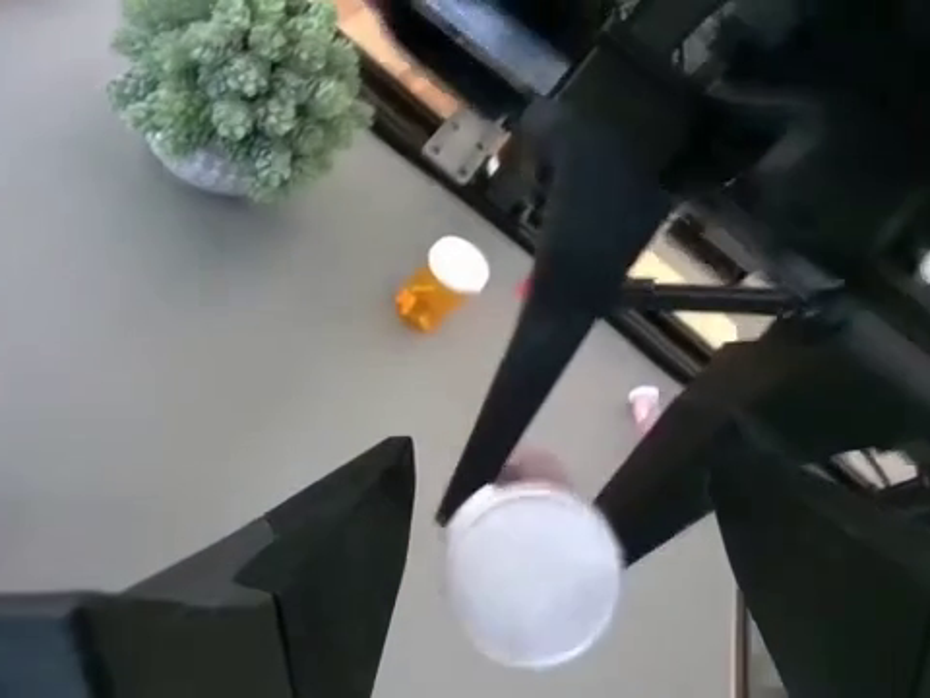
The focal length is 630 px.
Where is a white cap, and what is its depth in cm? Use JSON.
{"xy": [535, 563], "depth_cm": 9.2}
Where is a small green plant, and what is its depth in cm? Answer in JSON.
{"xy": [239, 86], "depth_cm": 33.1}
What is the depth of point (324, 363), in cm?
41.3
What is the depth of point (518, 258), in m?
0.594
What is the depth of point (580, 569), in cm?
9.2
